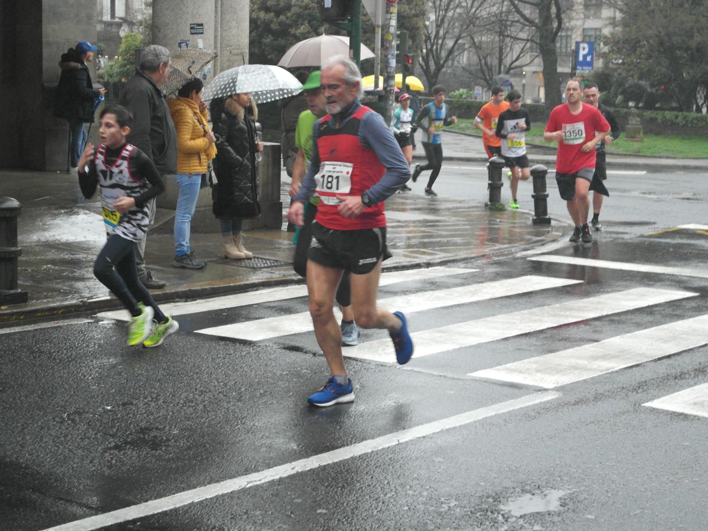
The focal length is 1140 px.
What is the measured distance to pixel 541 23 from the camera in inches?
1949

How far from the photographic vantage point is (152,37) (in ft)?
44.9

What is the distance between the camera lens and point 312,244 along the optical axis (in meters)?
6.46

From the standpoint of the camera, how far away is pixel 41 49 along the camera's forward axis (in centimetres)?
1720

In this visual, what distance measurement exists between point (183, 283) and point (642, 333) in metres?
3.95

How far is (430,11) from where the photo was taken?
58.4 metres

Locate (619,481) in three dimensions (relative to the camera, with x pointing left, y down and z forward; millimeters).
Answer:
(-1183, 966, 5081)

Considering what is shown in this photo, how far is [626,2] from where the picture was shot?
46.2 metres

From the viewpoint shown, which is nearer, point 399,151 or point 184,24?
point 399,151

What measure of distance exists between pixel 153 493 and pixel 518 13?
153 feet

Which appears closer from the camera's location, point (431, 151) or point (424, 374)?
point (424, 374)

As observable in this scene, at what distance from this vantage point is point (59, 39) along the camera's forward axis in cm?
1731

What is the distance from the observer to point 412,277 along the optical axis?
11.0 metres

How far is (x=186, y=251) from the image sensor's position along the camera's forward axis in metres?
10.7

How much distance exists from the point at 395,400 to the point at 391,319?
48 centimetres

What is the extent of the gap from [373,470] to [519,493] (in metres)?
0.70

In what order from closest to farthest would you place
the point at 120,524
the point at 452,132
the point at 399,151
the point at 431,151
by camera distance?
the point at 120,524
the point at 399,151
the point at 431,151
the point at 452,132

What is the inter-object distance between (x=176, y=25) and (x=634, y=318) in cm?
705

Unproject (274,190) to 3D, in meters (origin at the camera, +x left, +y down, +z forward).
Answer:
(0.94, -0.89, 13.56)

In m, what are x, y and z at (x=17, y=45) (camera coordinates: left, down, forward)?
(5.16, -3.37, 17.52)

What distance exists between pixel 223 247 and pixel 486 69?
61.0 m

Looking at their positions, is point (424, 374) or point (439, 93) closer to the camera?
point (424, 374)

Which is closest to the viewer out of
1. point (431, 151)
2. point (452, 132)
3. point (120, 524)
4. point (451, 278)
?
point (120, 524)
